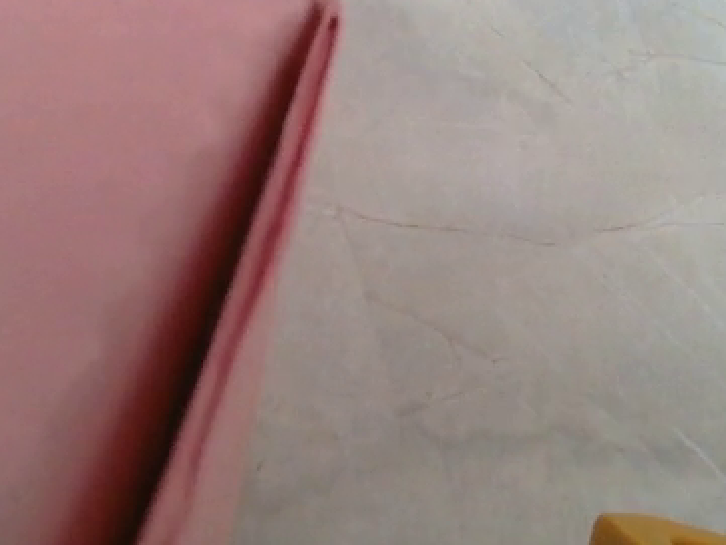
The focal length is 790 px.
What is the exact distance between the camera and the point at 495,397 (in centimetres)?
14.8

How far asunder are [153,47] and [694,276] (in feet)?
0.386

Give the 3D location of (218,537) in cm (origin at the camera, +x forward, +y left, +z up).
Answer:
(13.0, 2.4, -4.4)

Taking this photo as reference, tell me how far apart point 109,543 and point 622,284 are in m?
0.107

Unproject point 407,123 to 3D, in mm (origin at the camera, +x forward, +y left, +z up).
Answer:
(163, -9, 31)

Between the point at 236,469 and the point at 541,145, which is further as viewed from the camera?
the point at 541,145

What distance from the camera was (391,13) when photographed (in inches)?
6.76

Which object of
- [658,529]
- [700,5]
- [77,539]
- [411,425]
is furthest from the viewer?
[700,5]

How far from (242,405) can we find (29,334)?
0.038 metres

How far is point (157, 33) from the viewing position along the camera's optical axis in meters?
0.156

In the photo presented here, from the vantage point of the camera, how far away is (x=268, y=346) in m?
0.142

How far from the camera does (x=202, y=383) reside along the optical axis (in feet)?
0.454

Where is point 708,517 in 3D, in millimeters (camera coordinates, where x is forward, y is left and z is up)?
(149, -62, -44)

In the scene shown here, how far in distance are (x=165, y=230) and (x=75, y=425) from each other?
0.038 metres

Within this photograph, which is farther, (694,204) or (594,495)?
(694,204)

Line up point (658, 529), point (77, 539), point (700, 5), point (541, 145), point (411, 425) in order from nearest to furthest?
point (658, 529) → point (77, 539) → point (411, 425) → point (541, 145) → point (700, 5)

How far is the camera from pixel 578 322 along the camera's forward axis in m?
0.156

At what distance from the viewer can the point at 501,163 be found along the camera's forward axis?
0.165 m

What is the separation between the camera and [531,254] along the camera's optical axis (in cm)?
15.9

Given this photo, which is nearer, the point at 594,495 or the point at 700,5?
the point at 594,495

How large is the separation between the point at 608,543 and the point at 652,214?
0.094m

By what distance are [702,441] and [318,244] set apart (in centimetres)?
8.1

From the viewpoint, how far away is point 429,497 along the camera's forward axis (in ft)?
0.459
